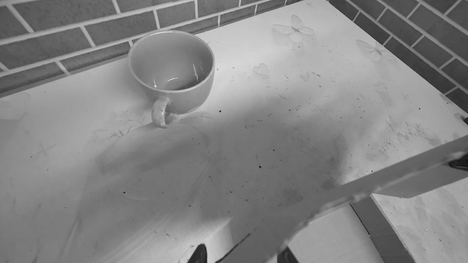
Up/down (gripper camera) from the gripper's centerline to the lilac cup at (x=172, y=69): up
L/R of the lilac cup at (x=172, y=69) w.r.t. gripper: left
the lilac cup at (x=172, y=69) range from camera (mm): 310
